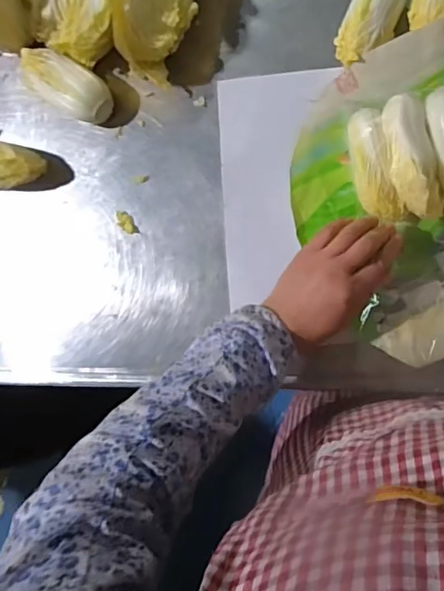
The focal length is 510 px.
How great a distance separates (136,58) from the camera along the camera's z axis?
542mm

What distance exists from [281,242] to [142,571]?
0.363 metres

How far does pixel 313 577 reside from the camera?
20.1 cm

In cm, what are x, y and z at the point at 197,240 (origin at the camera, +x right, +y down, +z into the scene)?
(-1.6, -6.1, 57.2)

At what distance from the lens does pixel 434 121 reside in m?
0.431

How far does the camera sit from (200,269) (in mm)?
569

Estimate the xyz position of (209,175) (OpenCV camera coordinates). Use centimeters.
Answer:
(-0.3, -13.2, 56.6)

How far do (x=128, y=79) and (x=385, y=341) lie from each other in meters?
0.400

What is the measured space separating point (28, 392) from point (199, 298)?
47.87 inches

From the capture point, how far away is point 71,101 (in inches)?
22.95

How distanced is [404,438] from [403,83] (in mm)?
359

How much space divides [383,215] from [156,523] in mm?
321

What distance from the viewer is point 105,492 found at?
352 millimetres

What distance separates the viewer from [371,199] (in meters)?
0.466

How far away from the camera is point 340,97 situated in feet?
1.625

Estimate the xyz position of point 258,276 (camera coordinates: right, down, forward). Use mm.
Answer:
(50, -22, 571)

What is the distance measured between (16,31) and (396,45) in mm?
399

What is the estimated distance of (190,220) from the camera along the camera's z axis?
57.6 cm
